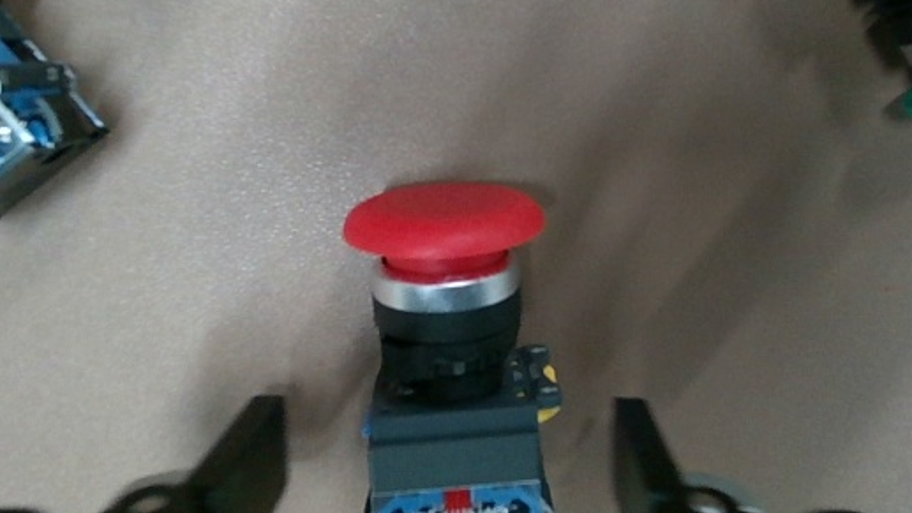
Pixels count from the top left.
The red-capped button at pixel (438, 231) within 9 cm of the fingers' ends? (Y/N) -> Y
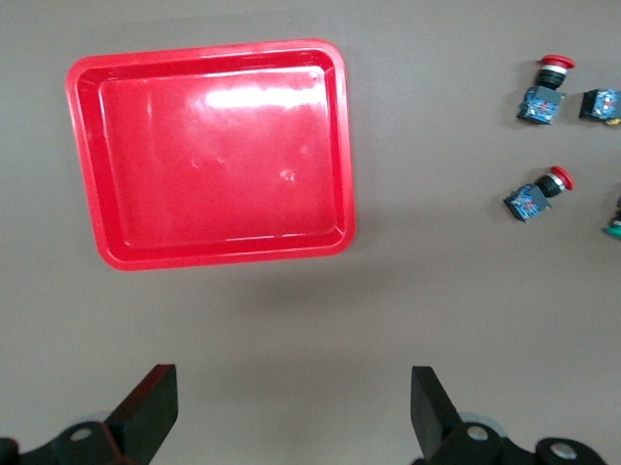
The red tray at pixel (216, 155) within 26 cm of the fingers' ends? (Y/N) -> N
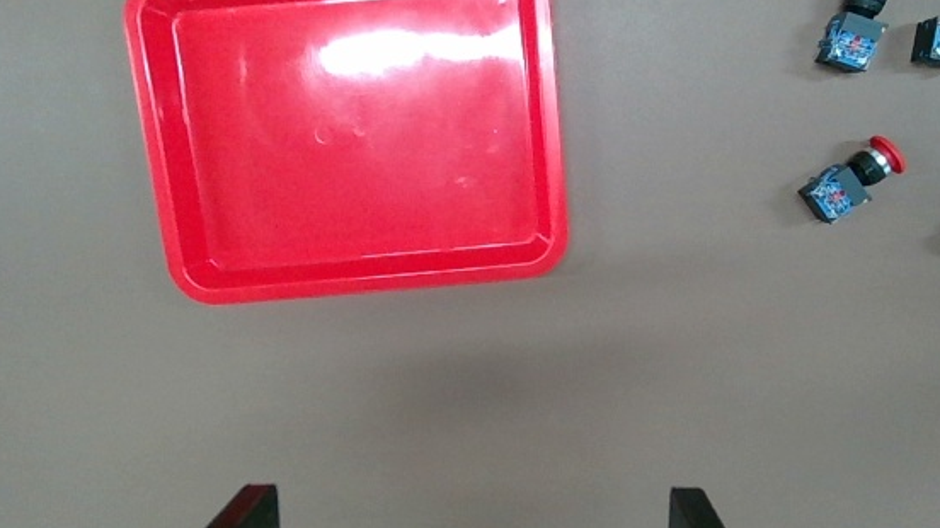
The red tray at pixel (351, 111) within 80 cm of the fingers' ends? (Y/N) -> Y
